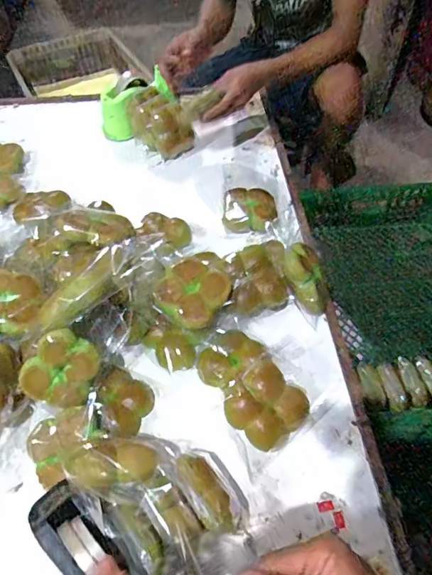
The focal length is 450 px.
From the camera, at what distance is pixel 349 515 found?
58.4 cm

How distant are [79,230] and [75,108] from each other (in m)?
0.603

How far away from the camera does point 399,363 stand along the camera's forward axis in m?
0.888

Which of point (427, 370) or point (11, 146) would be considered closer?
point (427, 370)

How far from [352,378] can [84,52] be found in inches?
62.79

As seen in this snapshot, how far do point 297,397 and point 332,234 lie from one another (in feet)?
1.950

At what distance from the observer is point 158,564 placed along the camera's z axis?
18.72 inches

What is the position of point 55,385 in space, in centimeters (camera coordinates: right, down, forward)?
(-22.2, 13.5, 62.5)

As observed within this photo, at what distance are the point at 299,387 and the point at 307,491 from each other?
0.148 m

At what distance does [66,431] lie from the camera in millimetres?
600

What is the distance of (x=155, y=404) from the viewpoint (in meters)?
0.684

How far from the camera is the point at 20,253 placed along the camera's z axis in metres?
0.801

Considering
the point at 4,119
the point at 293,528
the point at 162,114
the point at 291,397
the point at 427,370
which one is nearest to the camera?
the point at 293,528

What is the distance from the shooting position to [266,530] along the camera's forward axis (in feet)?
1.895

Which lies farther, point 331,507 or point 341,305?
point 341,305

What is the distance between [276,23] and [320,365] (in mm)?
922

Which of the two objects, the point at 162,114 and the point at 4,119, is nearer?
the point at 162,114

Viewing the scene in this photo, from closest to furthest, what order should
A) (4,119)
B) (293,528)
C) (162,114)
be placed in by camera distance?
(293,528) → (162,114) → (4,119)

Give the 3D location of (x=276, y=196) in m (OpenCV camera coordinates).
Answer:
(0.125, -0.190, 0.944)

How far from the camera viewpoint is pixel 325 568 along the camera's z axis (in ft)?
1.058

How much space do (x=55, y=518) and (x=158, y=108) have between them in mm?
830

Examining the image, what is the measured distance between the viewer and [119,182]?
993 mm

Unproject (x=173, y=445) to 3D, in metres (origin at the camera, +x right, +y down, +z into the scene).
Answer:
(-0.060, 0.226, 0.648)
